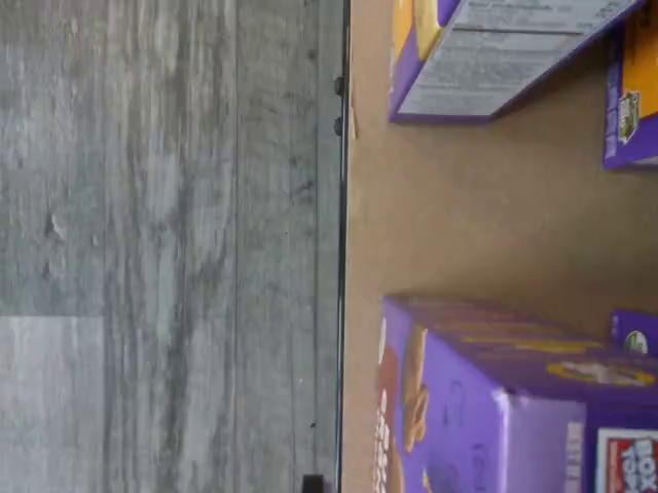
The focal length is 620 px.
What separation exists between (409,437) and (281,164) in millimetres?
215

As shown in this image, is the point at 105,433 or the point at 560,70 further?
the point at 105,433

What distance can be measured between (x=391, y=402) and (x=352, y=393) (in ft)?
0.236

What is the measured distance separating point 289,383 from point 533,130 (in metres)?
0.196

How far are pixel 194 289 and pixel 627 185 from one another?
0.240 metres

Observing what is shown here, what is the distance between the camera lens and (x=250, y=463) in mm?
369

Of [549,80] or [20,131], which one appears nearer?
[549,80]

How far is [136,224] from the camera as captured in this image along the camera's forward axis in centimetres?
36.4

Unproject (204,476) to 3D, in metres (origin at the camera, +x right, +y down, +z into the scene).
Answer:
(-0.079, 0.129, 0.368)

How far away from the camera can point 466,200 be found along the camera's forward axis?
0.988 ft

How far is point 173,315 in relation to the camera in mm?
366

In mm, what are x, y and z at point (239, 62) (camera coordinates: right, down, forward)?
(-58, -115, 364)

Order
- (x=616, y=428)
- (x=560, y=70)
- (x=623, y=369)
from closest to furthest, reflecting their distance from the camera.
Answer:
(x=616, y=428) < (x=623, y=369) < (x=560, y=70)

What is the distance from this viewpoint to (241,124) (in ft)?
1.198

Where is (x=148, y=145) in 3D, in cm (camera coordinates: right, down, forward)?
(-11.1, -6.6, 36.3)

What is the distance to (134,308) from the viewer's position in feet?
1.197

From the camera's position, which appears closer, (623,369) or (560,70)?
(623,369)

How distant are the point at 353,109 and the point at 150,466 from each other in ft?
0.777

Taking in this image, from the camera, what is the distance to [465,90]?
9.24 inches

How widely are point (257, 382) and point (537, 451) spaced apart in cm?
28.3

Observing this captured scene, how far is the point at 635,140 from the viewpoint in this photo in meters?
0.268

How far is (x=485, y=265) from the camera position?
11.89 inches

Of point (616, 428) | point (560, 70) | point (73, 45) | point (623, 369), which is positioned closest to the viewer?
point (616, 428)
